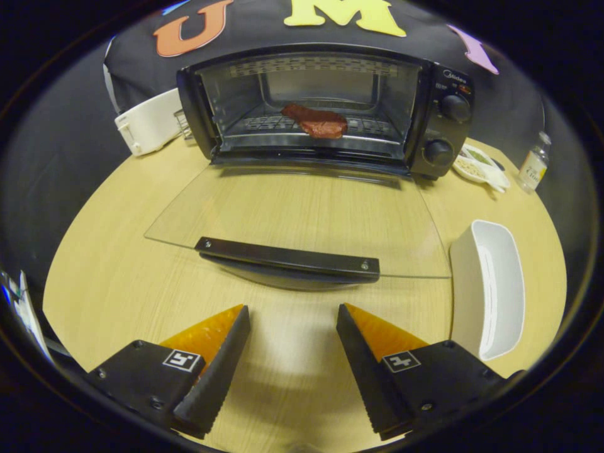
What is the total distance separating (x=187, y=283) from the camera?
0.16m

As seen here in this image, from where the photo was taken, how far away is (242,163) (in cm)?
25.6

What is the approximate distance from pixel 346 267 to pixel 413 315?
8.7cm

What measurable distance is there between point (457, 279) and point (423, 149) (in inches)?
6.73

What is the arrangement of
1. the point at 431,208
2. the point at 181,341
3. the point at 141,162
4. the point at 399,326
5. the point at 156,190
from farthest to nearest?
1. the point at 141,162
2. the point at 156,190
3. the point at 431,208
4. the point at 399,326
5. the point at 181,341

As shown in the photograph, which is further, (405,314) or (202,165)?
(202,165)

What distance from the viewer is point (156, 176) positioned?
303 millimetres

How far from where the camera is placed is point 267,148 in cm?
25.0

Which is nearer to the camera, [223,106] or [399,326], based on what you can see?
[399,326]

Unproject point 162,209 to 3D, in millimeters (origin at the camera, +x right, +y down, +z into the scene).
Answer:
(-194, -28, 234)

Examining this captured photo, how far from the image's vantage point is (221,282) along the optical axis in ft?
0.54

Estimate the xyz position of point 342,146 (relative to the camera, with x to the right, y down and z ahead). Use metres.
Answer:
(0.053, -0.119, 0.242)

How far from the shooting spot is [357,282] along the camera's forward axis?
0.13 metres

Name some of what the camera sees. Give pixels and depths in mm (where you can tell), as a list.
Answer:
- white appliance [150,121]: 303 mm
- dark door handle [288,258]: 130 mm
- small clear bottle [535,162]
- wooden tabletop [109,277]
- small plate [477,165]
- wire rack [266,123]

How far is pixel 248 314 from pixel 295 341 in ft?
0.14

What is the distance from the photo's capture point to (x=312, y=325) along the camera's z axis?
0.14 meters

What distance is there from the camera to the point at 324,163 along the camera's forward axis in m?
0.24

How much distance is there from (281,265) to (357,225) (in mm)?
106
